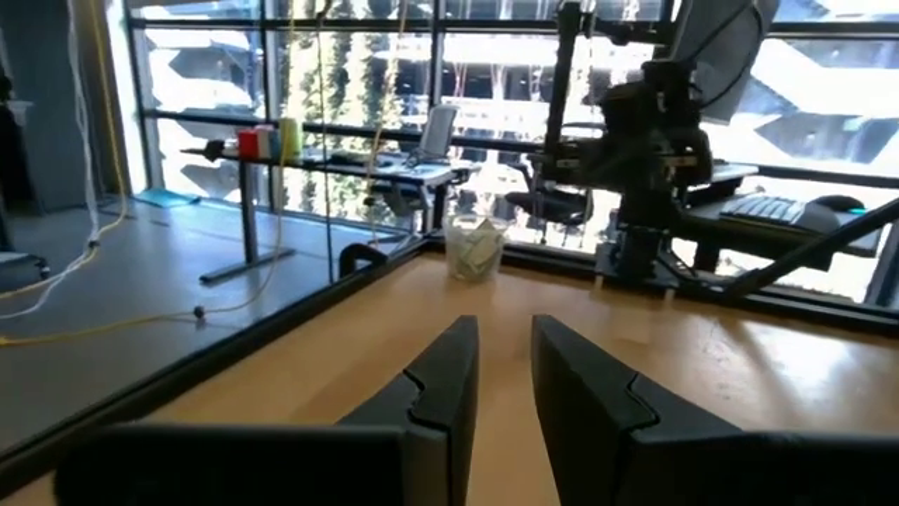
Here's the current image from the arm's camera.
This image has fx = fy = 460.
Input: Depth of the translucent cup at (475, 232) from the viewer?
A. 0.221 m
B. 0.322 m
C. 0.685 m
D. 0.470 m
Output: C.
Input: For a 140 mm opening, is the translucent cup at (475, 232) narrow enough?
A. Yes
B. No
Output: A.
